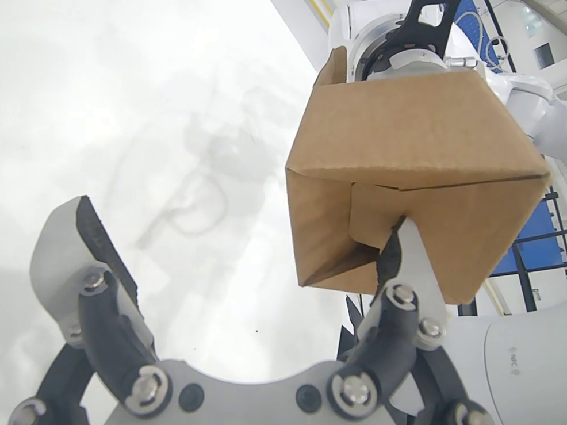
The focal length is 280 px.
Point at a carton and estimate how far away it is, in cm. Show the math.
Location: (434, 149)
Opposite edges: (287, 160), (536, 204)
Size in pixels = √((536 − 287)² + (204 − 160)²) = 253 px
True size ≈ 8.4 cm
Distance from the camera = focal length × true size ÷ size in pixels = 280 × 8.4 ÷ 253 = 9.3 cm
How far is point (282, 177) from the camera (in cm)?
43.4
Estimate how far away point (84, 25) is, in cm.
26.1
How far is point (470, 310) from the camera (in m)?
1.634
